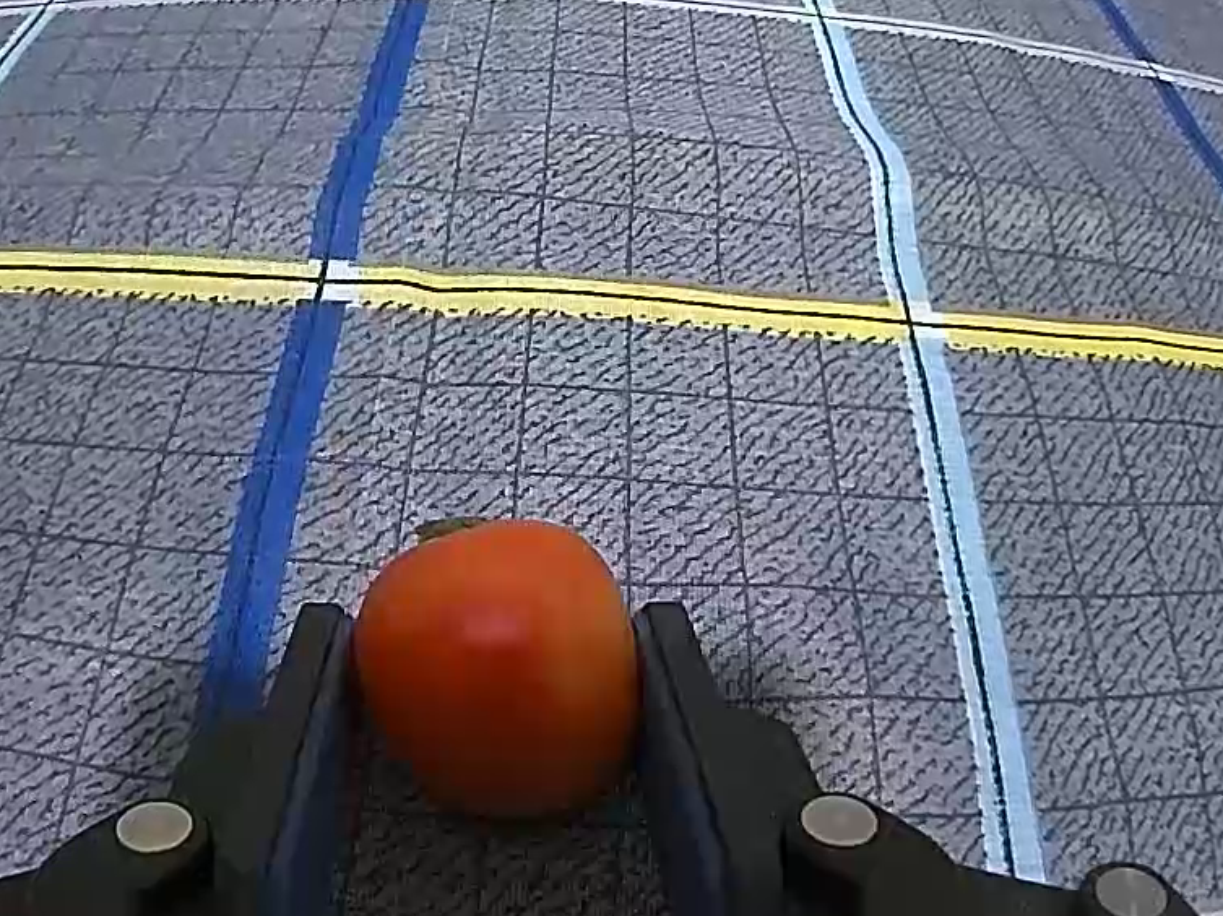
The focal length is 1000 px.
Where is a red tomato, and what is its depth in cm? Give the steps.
Position in the image: (494, 661)
Endpoints: (362, 695), (634, 649)
Span in the image = √((634 - 362)² + (695 - 649)²) = 276 px
Real span ≈ 3.0 cm
Depth = focal length × real span / span in the image = 1000 × 3.0 / 276 = 10.9 cm
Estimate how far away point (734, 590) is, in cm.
13.3
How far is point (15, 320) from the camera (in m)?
0.168
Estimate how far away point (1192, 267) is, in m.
0.175
